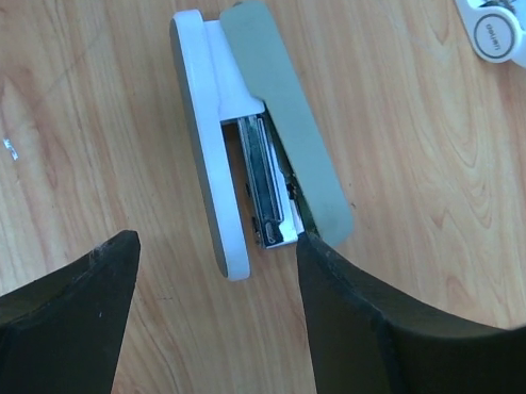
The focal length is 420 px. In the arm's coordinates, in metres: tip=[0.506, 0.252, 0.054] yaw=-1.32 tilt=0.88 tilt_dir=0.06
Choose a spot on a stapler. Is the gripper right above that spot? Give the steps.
Stapler: pixel (235, 72)
Going straight down, the gripper lands at: (209, 237)
Offset right in the picture ~ 0.009 m
Offset up in the picture ~ 0.063 m
Picture right, in the arm's axes = (cos(yaw), sin(yaw)) = (cos(-1.32), sin(-1.32)) = (0.248, -0.969)
Picture up, in the arm's axes = (-sin(yaw), cos(yaw)) = (0.969, 0.248)
Move = offset right * picture right + offset up * picture up = 0.009 * (0.248, -0.969) + 0.063 * (0.969, 0.248) = (0.063, 0.007) m
Target = tip + move = (0.506, 0.252) + (0.063, 0.007) = (0.569, 0.259) m
Length of the move = sqrt(0.063**2 + 0.007**2) = 0.063 m
Lined up (within 0.02 m)? 0.063 >= 0.02, so no
